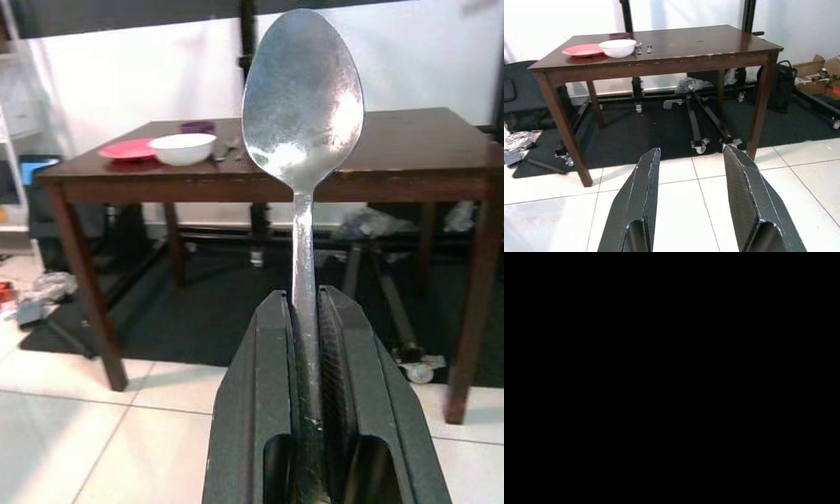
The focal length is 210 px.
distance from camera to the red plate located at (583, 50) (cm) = 93
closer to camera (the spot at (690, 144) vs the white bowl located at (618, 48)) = white bowl located at (618, 48)
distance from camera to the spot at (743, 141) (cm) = 134
